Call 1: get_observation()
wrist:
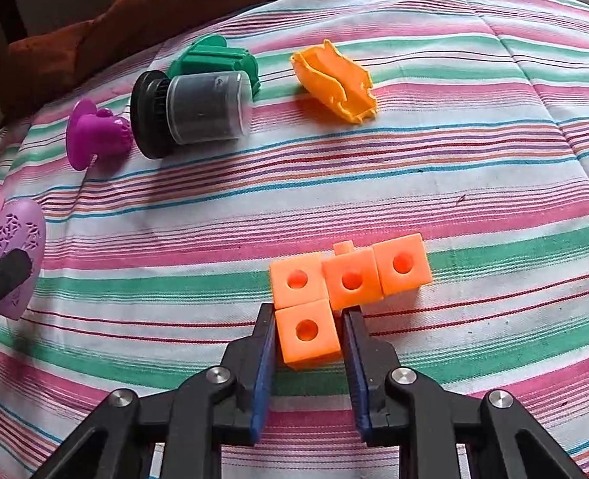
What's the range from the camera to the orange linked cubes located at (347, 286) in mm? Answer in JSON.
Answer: {"value_mm": 118}
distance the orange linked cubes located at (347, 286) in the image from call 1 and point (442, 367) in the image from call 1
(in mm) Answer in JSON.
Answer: {"value_mm": 50}
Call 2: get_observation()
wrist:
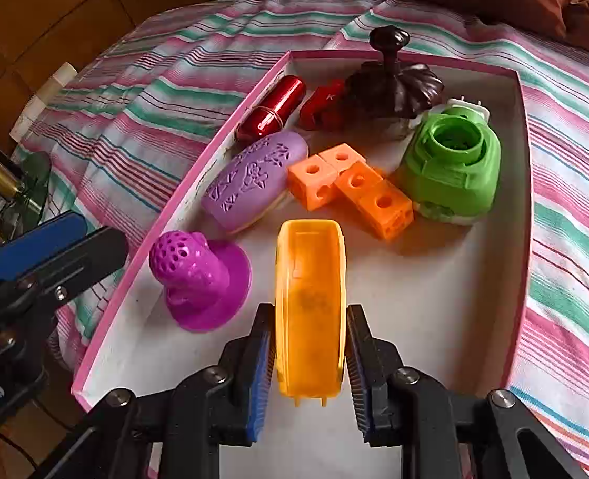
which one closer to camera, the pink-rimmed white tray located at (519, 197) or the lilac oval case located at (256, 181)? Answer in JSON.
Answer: {"value": "pink-rimmed white tray"}
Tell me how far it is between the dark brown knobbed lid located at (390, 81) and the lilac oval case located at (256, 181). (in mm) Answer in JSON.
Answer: {"value_mm": 101}
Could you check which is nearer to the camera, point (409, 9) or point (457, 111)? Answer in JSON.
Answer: {"value": "point (457, 111)"}
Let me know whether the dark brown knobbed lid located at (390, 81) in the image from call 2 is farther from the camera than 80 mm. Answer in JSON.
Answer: {"value": true}
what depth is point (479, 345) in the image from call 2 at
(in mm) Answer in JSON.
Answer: {"value_mm": 122}
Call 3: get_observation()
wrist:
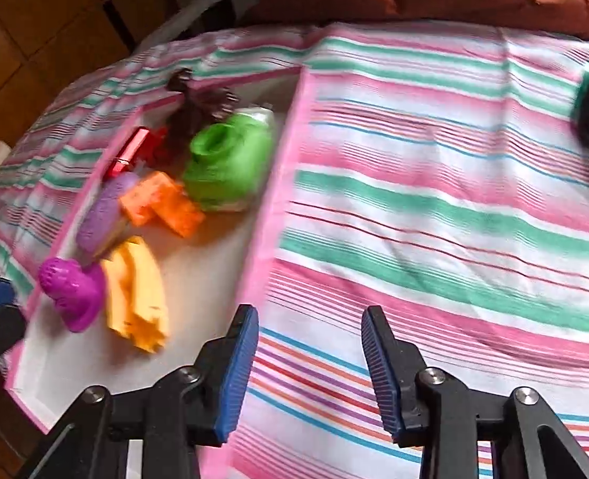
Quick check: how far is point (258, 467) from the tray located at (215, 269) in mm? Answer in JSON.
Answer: {"value_mm": 111}
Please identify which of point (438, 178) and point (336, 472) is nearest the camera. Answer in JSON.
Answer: {"value": "point (336, 472)"}
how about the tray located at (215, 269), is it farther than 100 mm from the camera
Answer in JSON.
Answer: {"value": true}
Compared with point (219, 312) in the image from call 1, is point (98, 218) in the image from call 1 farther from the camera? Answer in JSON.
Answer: {"value": true}
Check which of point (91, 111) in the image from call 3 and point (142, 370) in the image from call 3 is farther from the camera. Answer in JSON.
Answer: {"value": "point (91, 111) in the image from call 3"}
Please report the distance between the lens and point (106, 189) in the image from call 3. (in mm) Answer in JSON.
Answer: {"value_mm": 222}
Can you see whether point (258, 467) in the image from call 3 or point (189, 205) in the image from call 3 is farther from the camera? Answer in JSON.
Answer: {"value": "point (189, 205) in the image from call 3"}
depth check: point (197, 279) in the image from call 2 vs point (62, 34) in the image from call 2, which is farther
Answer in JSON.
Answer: {"value": "point (62, 34) in the image from call 2"}
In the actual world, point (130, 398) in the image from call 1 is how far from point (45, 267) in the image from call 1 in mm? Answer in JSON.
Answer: {"value_mm": 177}
